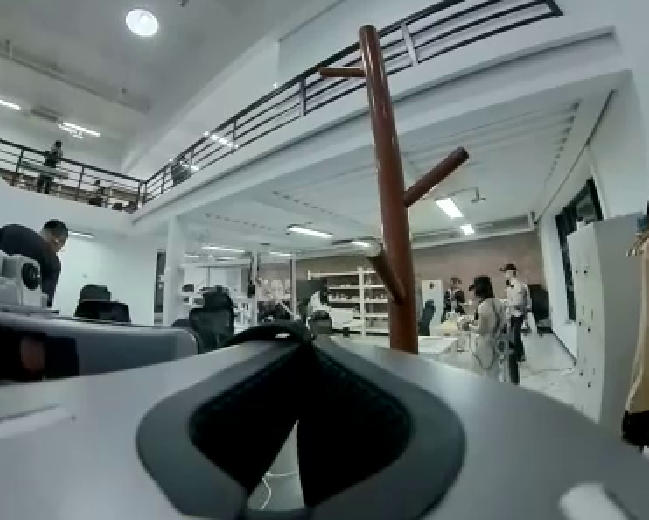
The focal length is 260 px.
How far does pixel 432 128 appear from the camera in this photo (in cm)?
166.7

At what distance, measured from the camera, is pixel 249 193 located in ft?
9.893

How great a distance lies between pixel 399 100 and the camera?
1738 millimetres

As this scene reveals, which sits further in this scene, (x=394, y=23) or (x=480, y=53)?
(x=394, y=23)

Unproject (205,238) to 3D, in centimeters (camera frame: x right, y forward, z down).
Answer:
(-211.5, 446.5, -32.8)

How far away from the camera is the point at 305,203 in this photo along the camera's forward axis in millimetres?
3958

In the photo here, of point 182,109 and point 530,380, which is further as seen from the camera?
point 182,109

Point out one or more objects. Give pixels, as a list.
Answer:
- thin black strap [265, 333]

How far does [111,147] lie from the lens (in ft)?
17.875

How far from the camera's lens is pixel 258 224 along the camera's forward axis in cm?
460.1

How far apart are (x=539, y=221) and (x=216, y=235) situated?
613.4 cm

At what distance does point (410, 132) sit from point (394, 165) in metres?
1.735

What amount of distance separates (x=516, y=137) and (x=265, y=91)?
3.530 meters

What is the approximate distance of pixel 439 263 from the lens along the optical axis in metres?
5.309

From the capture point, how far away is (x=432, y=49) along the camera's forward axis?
1737 mm

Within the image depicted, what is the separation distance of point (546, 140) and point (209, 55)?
5.265 metres

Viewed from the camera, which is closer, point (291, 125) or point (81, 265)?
point (291, 125)

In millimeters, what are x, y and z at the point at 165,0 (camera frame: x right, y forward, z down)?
(-2508, 2469, -3846)
